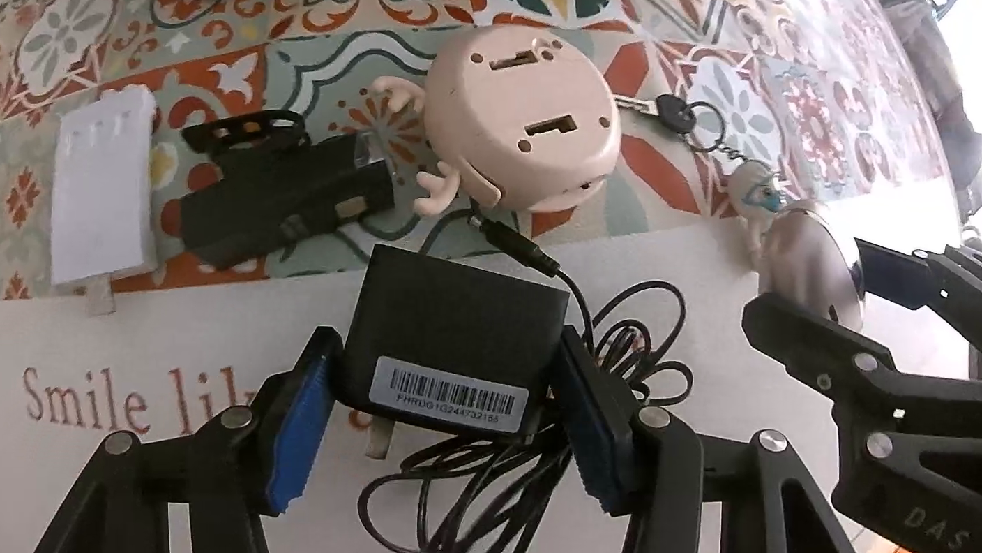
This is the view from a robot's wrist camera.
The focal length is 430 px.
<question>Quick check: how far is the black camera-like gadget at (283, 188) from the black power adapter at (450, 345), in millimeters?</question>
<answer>They're about 68 millimeters apart.</answer>
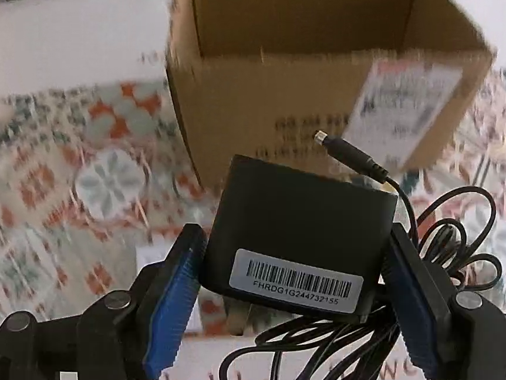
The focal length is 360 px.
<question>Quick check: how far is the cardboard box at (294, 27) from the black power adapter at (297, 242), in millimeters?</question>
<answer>They're about 306 millimeters apart.</answer>
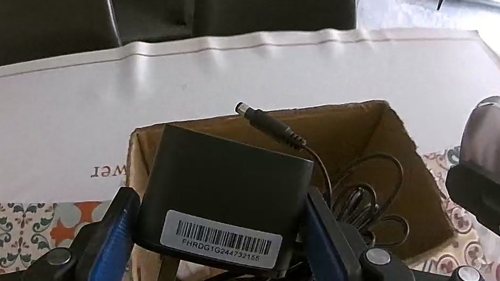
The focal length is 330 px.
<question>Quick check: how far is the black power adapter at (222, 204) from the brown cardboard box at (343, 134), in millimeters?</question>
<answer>They're about 240 millimeters apart.</answer>
